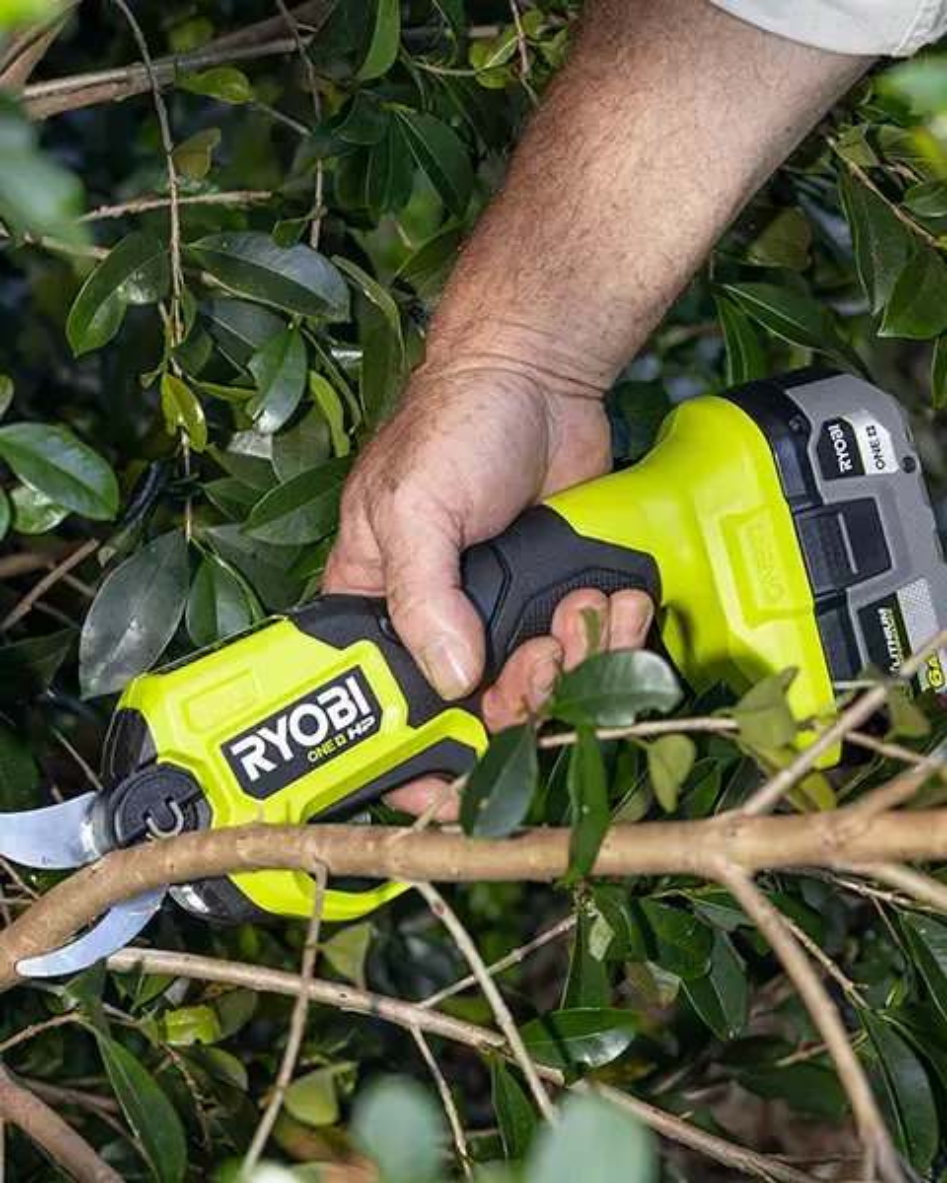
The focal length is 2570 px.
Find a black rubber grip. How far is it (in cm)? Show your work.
Pixel: (498, 596)
Edges: (336, 647), (640, 553)
Span in the image = √((640 - 336)² + (647 - 553)²) = 318 px
Actual span ≈ 11.8 cm
Distance from the camera = focal length · actual span / span in the image = 2570 · 11.8 / 318 = 95.4 cm
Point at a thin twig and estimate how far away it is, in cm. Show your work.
Pixel: (294, 1030)
Edges: (247, 1176), (322, 864)
Span in the image = √((322 - 247)² + (1176 - 864)²) = 321 px
Actual span ≈ 8.8 cm
Distance from the camera = focal length · actual span / span in the image = 2570 · 8.8 / 321 = 70.5 cm
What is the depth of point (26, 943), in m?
0.869
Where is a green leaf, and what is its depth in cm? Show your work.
Pixel: (135, 616)
Edges: (87, 696), (180, 533)
Span in the image = √((180 - 87)² + (696 - 533)²) = 188 px
Actual span ≈ 7.1 cm
Distance from the camera = focal length · actual span / span in the image = 2570 · 7.1 / 188 = 97.1 cm
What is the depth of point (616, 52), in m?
1.008
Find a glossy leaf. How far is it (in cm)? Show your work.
Pixel: (906, 1093)
Edges: (869, 1012), (930, 1164)
Span in the image = √((930 - 869)² + (1164 - 1012)²) = 164 px
Actual span ≈ 5.8 cm
Distance from the camera = focal length · actual span / span in the image = 2570 · 5.8 / 164 = 90.9 cm
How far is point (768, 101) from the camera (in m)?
0.987
